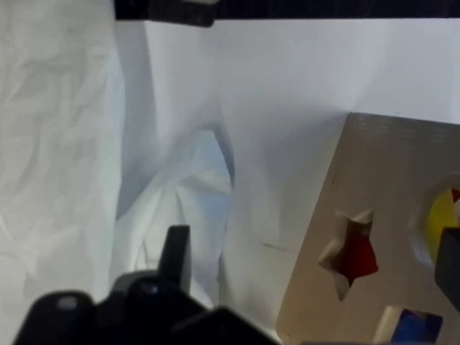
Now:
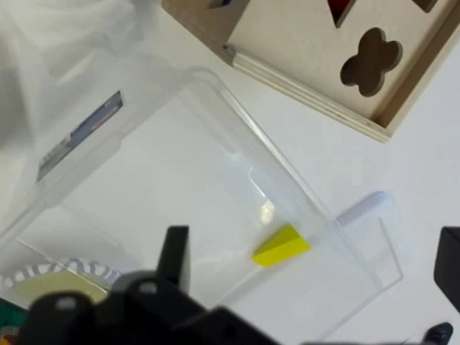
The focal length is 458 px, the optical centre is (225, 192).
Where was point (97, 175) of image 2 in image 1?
out of view
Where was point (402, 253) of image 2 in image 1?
out of view
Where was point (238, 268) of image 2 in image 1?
out of view
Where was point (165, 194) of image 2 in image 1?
out of view
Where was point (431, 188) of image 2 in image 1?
out of view
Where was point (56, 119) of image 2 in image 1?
out of view
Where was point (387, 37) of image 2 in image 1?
out of view
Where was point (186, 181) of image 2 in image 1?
out of view
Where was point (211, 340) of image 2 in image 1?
on the gripper
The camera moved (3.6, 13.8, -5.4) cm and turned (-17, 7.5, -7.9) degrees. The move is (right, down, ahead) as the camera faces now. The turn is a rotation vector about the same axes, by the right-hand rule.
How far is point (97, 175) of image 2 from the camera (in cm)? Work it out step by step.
Match in image 1: out of view, so can't triangulate
Depth ≈ 39.8 cm
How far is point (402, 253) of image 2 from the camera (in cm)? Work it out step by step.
Match in image 1: out of view, so can't triangulate
Depth ≈ 63.8 cm
